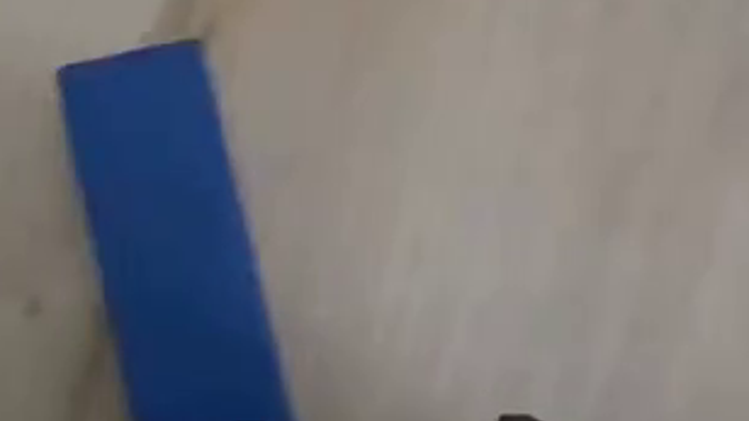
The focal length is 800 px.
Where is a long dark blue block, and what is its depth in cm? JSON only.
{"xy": [139, 105], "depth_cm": 12.8}
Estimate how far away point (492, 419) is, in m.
0.139
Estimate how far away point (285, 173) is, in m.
0.142
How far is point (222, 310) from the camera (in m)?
0.126
